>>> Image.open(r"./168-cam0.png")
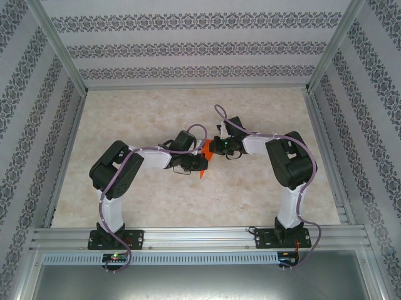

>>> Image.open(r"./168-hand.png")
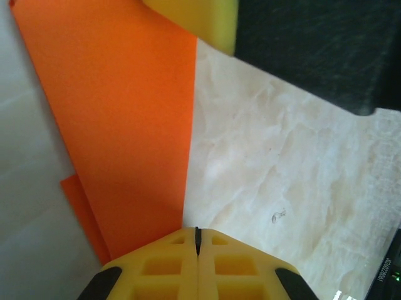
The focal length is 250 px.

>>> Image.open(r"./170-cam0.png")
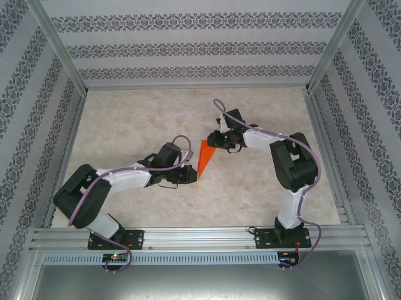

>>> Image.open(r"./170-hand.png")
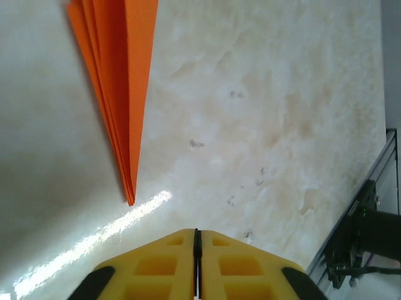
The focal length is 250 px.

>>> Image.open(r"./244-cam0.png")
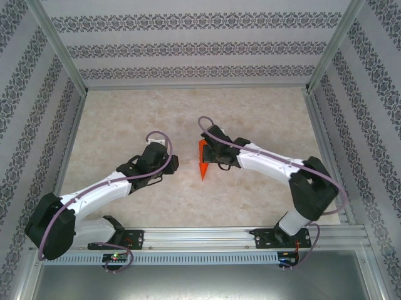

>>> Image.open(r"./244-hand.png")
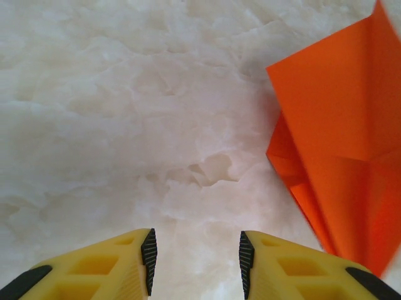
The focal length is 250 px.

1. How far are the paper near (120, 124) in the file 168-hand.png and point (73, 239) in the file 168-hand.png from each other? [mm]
36 millimeters.
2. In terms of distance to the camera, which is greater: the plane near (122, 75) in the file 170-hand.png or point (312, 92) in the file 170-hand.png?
Point (312, 92) in the file 170-hand.png.
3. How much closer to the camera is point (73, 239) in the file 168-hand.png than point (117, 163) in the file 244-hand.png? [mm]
119 millimeters.
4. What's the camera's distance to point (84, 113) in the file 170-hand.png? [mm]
113 millimeters.
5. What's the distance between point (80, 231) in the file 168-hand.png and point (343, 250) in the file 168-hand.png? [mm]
236 millimeters.
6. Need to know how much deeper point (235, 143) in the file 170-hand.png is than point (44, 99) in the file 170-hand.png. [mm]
83 millimeters.
